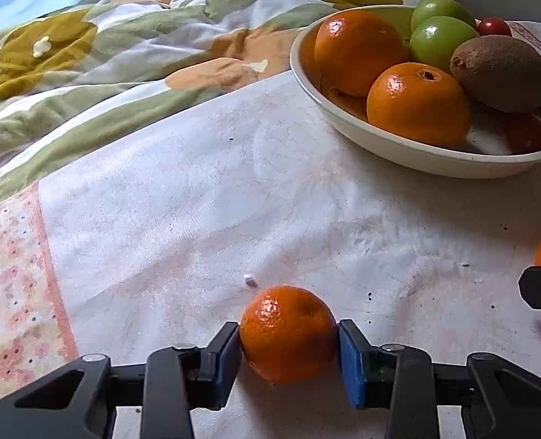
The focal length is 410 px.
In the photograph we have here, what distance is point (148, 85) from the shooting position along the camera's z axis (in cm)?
61.3

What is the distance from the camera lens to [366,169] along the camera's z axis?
231mm

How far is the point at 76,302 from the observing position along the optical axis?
0.620 feet

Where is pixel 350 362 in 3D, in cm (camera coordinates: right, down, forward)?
(2.3, 4.2, 11.6)

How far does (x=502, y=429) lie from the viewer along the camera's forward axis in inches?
2.32

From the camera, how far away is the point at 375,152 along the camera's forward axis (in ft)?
0.72

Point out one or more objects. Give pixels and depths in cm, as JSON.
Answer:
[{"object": "tangerine", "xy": [288, 333], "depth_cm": 13.2}]

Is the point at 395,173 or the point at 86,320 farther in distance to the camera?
the point at 395,173

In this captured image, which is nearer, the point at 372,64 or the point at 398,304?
the point at 398,304

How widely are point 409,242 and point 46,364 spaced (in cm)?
18.7

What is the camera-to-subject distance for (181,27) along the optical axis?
2.296 feet

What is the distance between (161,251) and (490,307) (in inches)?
6.43

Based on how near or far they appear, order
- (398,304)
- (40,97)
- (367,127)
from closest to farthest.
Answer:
(398,304)
(367,127)
(40,97)

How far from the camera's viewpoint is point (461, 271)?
0.603 ft

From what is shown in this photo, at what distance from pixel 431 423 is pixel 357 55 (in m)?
0.22

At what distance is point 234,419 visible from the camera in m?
0.15

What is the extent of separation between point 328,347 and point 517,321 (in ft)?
0.32

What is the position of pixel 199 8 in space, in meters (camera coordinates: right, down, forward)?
(-0.146, -0.424, 0.747)
